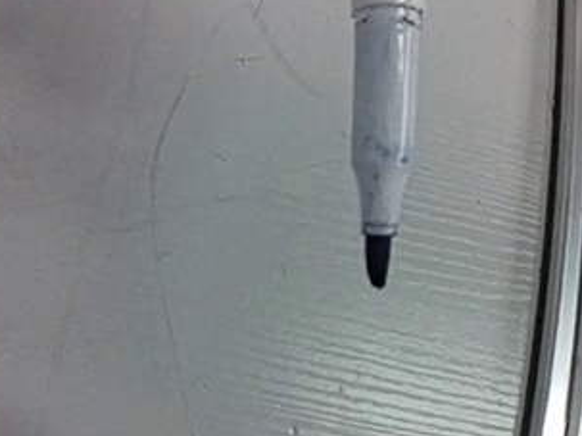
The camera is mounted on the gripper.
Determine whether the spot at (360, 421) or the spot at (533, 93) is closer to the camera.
the spot at (360, 421)

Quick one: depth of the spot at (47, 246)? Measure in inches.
9.6 inches

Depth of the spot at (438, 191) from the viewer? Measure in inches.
10.8 inches

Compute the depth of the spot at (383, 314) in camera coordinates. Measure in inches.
10.0 inches

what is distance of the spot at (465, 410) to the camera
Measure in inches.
9.7 inches

